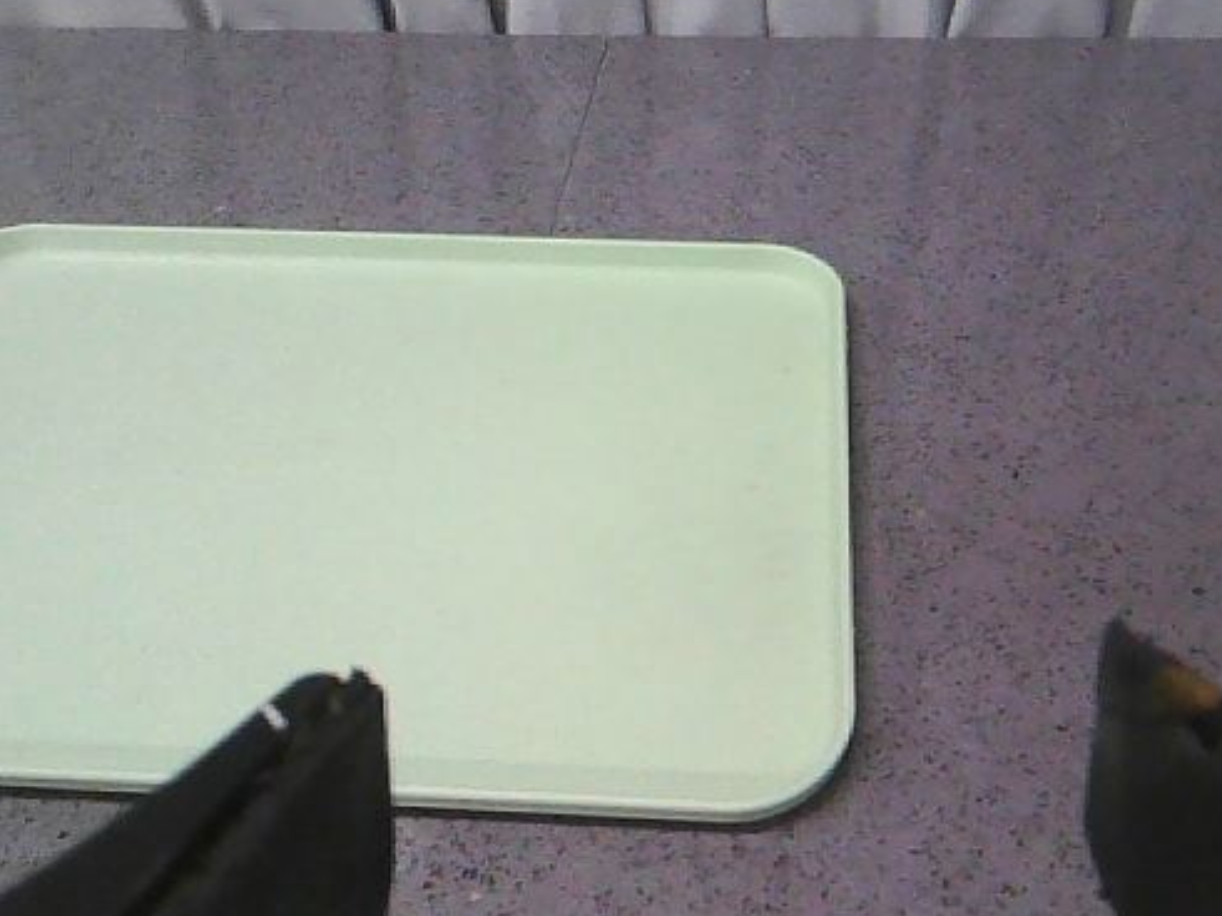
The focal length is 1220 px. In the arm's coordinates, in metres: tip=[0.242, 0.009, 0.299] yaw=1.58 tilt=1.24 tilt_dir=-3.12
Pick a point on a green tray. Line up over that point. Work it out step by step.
Green tray: pixel (367, 494)
Going straight down, the gripper lands: below the image
Gap right in the image ≈ -0.129 m
Gap up in the image ≈ 0.235 m
Image right, in the arm's axes = (cos(yaw), sin(yaw)) = (cos(1.58), sin(1.58)) = (-0.009, 1.000)
Image up, in the arm's axes = (-sin(yaw), cos(yaw)) = (-1.000, -0.009)
Move = gap right · image right + gap up · image up = -0.129 · (-0.009, 1.000) + 0.235 · (-1.000, -0.009) = (-0.234, -0.131) m
Goal = tip + move = (0.242, 0.009) + (-0.234, -0.131) = (0.008, -0.122) m
Length of the move = √((-0.234)² + (-0.131)²) = 0.268 m
Lined up before moving (within 0.02 m)? 0.268 ≥ 0.02, so no
